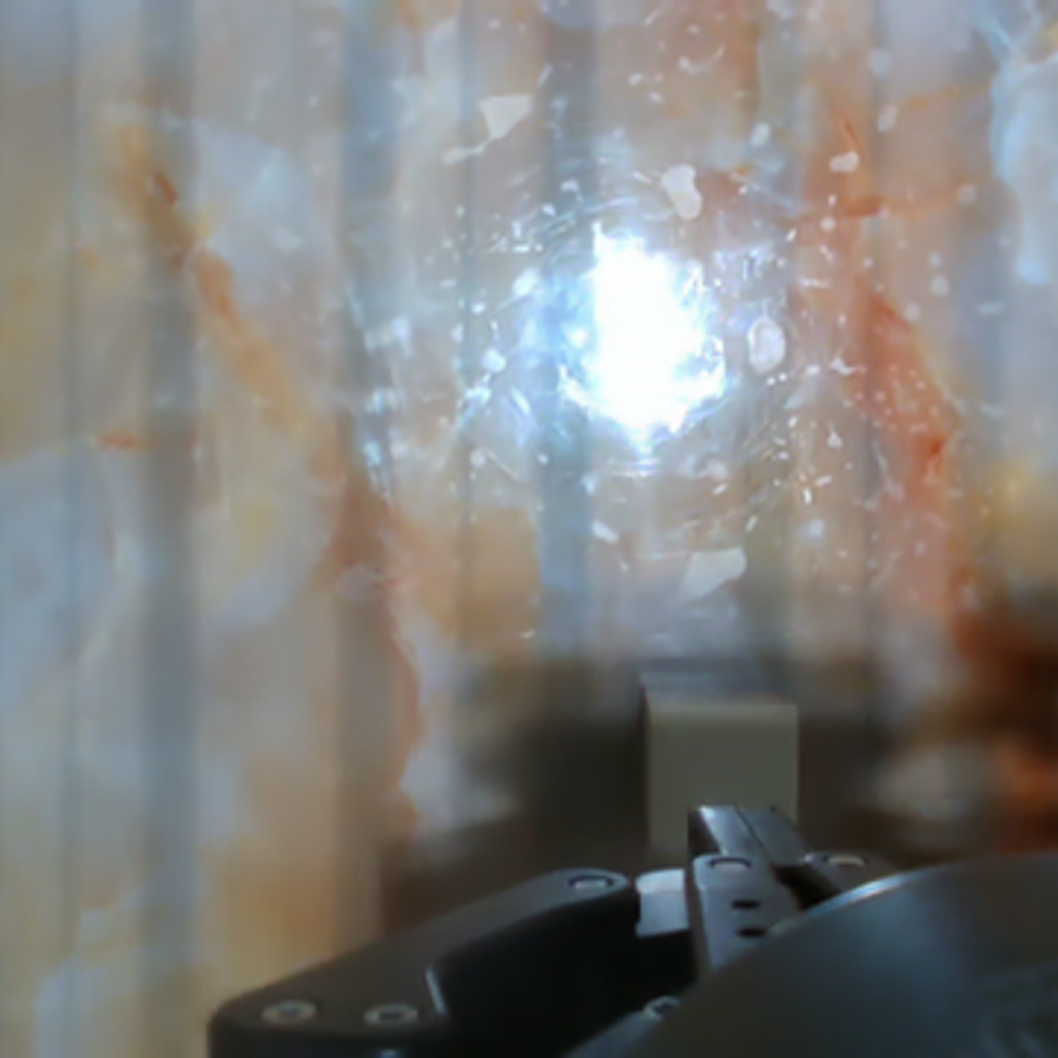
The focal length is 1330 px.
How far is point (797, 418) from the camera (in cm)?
29.7
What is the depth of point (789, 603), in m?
0.298
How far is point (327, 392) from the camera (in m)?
0.301
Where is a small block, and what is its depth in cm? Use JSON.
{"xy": [718, 733], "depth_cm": 27.0}
